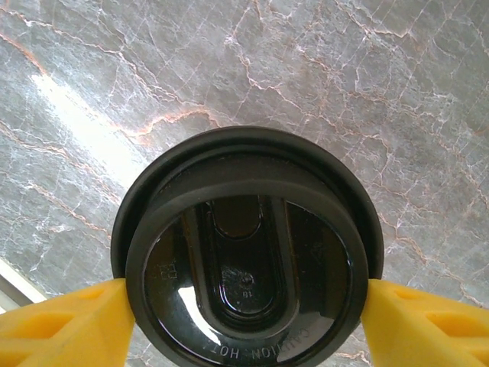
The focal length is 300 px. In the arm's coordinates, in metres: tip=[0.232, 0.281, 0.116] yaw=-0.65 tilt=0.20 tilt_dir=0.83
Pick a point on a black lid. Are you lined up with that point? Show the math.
Black lid: pixel (245, 264)
Going straight down, the gripper lands at: (248, 293)
Gap right in the picture ≈ -0.001 m
Gap up in the picture ≈ 0.010 m
Picture right, in the arm's axes = (cos(yaw), sin(yaw)) = (cos(-0.65), sin(-0.65)) = (0.796, -0.605)
Picture up, in the arm's axes = (-sin(yaw), cos(yaw)) = (0.605, 0.796)
Move = gap right × picture right + gap up × picture up = -0.001 × (0.796, -0.605) + 0.010 × (0.605, 0.796) = (0.005, 0.009) m
Target = tip + move = (0.232, 0.281) + (0.005, 0.009) = (0.237, 0.290) m
Length of the move = √(0.005² + 0.009²) = 0.010 m
Lined up (within 0.02 m)? 0.010 < 0.02, so yes
